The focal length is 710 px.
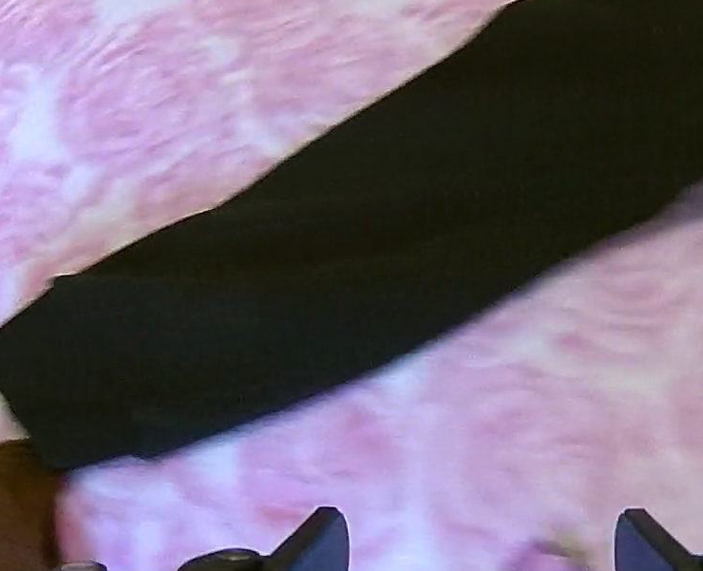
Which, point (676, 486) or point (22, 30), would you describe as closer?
point (676, 486)

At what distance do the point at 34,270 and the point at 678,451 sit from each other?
368 mm

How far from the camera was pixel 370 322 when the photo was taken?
0.347 m

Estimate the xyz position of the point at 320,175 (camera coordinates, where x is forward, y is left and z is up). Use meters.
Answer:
(0.391, 0.018, 0.061)

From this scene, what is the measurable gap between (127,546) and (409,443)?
0.148 metres

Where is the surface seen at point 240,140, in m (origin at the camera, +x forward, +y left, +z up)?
(0.414, 0.068, 0.087)

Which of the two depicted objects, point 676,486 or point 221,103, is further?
point 221,103

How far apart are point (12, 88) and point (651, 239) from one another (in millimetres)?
442

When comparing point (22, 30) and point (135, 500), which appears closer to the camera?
point (135, 500)

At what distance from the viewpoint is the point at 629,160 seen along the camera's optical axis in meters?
0.368

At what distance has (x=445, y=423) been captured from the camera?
1.074ft

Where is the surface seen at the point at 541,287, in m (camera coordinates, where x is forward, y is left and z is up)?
(0.353, -0.097, 0.000)

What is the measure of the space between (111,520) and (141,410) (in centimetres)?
5.6

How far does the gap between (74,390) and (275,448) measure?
0.346ft

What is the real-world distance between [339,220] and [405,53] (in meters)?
0.133

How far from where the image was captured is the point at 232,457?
32.9 cm

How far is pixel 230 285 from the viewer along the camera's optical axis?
1.157 ft

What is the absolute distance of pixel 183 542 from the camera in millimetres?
313

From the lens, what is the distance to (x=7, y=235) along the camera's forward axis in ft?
1.327

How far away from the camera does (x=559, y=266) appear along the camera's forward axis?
0.357 m

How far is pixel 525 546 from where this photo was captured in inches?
11.70
